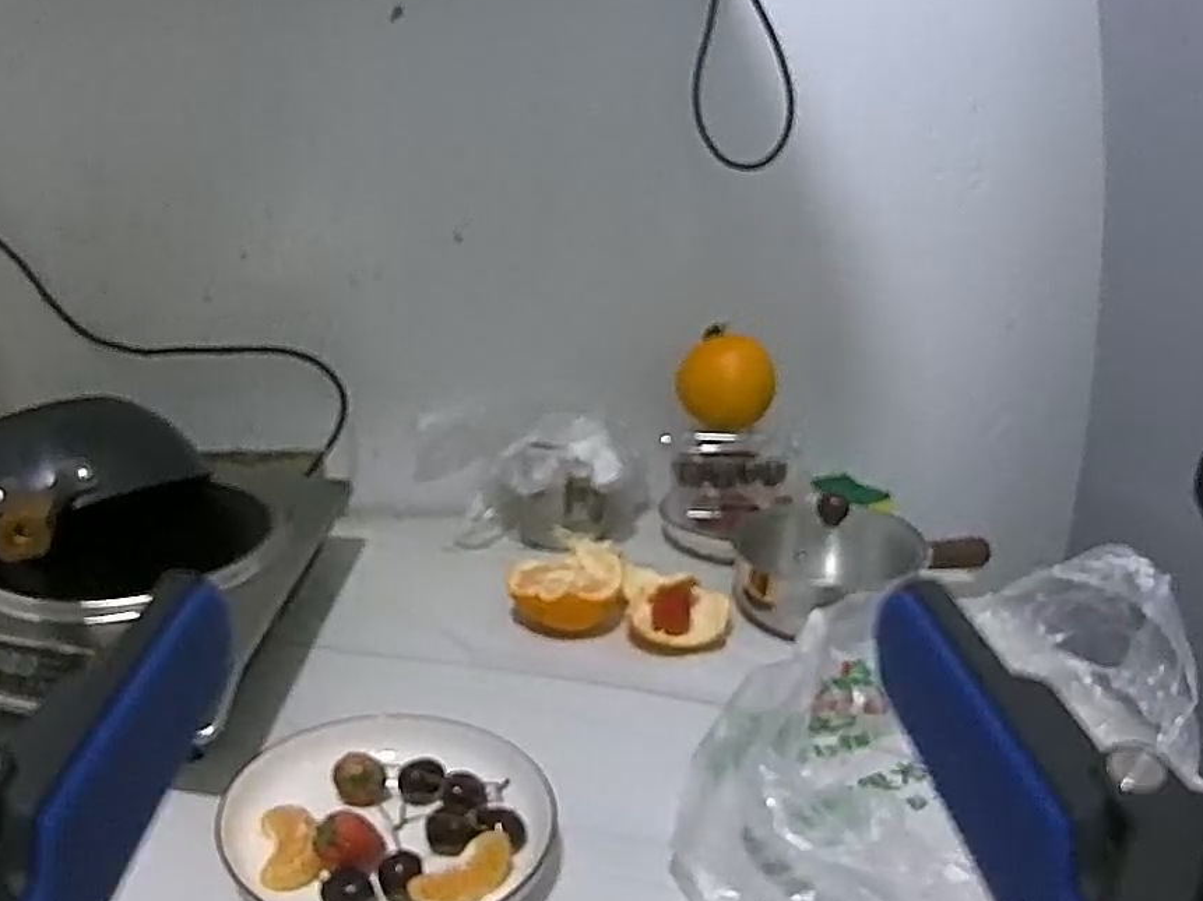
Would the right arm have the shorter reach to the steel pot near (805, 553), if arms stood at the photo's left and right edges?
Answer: Yes.
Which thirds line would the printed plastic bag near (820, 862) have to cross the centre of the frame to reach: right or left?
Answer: Left.
